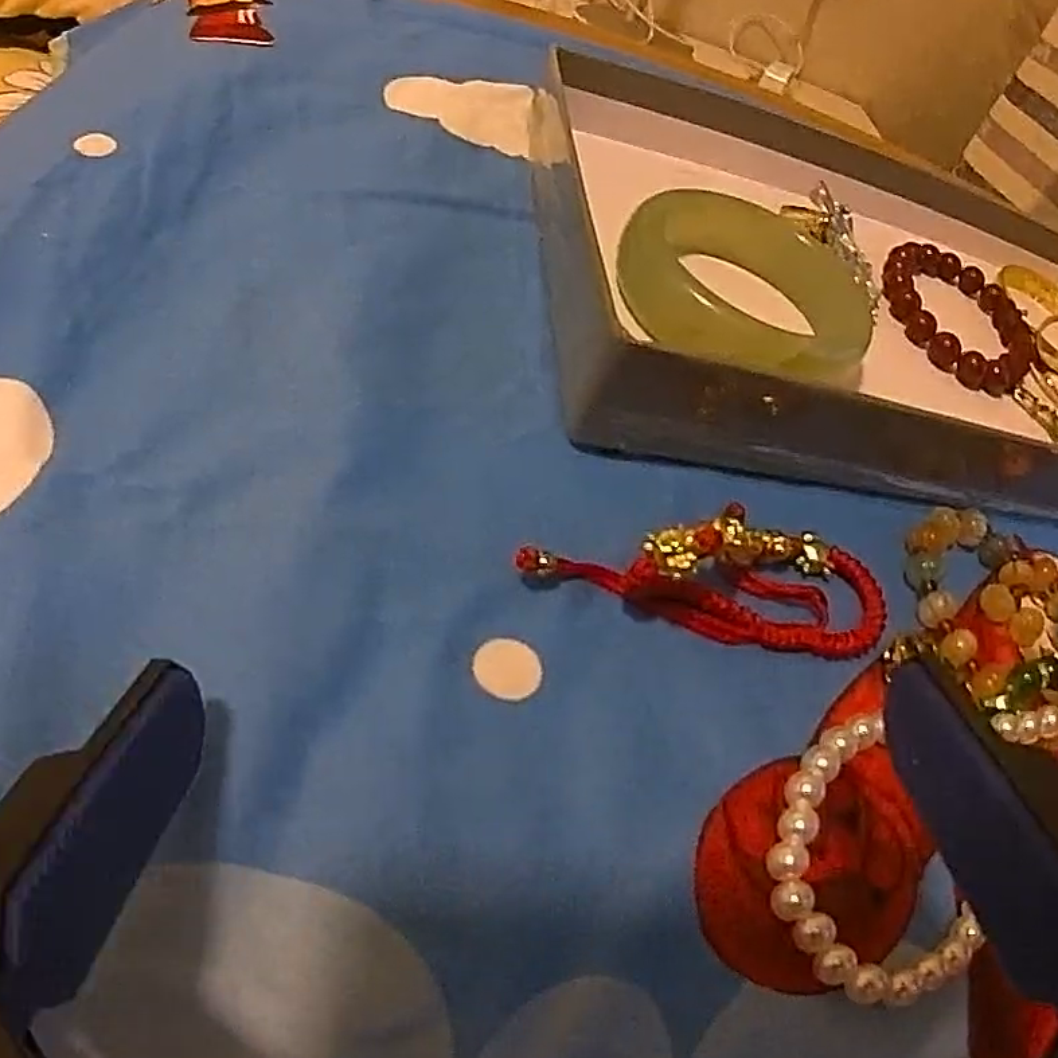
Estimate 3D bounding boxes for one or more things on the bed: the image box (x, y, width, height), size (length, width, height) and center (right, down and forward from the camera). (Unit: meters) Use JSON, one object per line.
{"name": "red braided bracelet", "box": [515, 503, 372, 157], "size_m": [0.087, 0.019, 0.021], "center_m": [0.042, 0.009, 0.163]}

